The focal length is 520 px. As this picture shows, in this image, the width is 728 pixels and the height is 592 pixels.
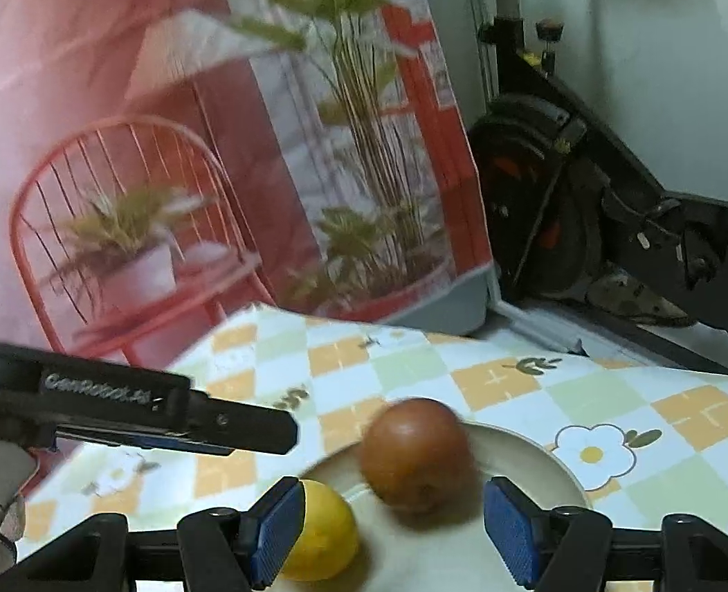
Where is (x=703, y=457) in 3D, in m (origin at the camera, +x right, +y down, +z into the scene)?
(0.197, 0.088, 0.243)

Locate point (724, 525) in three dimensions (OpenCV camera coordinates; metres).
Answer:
(0.186, 0.113, 0.199)

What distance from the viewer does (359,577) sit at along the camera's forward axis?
248 millimetres

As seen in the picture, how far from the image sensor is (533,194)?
1.067 m

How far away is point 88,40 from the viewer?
688 millimetres

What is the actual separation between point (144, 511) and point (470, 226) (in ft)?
3.000

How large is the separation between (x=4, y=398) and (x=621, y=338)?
115.3 centimetres

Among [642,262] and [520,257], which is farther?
[520,257]

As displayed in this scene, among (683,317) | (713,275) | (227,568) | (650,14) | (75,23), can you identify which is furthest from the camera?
(683,317)

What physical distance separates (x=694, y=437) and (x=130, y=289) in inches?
33.58

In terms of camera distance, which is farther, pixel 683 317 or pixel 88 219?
pixel 683 317

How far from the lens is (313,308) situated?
3.342ft

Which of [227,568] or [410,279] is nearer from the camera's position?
[227,568]

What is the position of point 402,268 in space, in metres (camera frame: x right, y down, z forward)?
(0.079, -0.058, 1.071)

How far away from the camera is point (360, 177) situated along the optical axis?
3.220 ft

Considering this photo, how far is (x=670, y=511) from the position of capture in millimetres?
222

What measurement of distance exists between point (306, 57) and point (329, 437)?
73.9 cm

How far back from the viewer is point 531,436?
1.015 ft

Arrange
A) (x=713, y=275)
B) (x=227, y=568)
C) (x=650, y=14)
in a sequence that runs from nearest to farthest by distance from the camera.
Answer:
1. (x=227, y=568)
2. (x=713, y=275)
3. (x=650, y=14)

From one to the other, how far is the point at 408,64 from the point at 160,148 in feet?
1.617

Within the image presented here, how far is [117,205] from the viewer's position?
31.41 inches

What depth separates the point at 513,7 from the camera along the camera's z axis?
893 millimetres

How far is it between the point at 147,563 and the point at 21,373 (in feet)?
0.250
